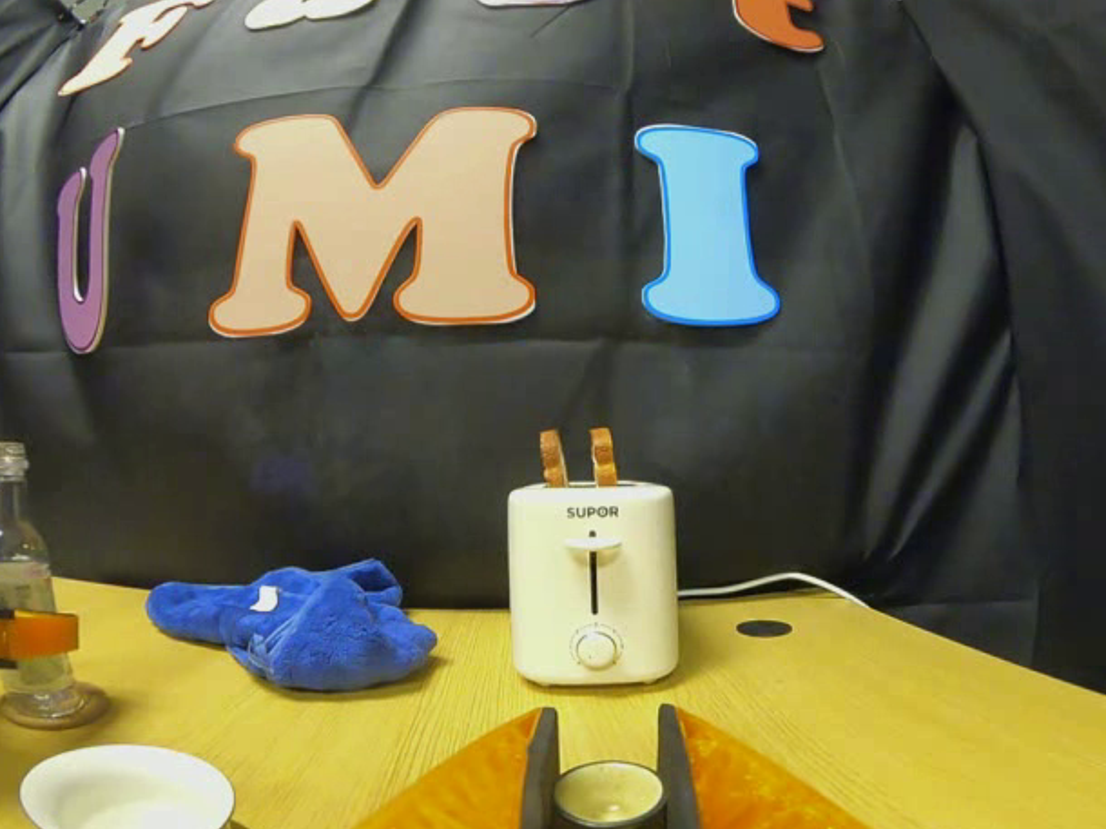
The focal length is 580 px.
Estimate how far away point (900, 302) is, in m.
0.640
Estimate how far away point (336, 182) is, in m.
0.560
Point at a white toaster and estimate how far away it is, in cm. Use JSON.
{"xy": [591, 532], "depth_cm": 42.0}
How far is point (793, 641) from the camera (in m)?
0.519
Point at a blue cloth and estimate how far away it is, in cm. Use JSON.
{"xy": [327, 635], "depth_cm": 38.9}
